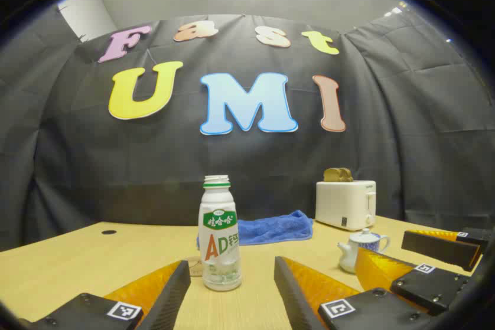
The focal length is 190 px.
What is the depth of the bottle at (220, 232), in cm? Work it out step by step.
Physical span ≈ 5.9 cm
Edge pixels: (197, 235), (238, 231)
Apparent span = √((238 - 197)² + (235 - 231)²) = 41 px
Depth = focal length · physical span / apparent span = 190 · 5.9 / 41 = 27.3 cm
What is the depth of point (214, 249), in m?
0.25
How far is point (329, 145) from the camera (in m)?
0.72
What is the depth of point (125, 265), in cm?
33.7
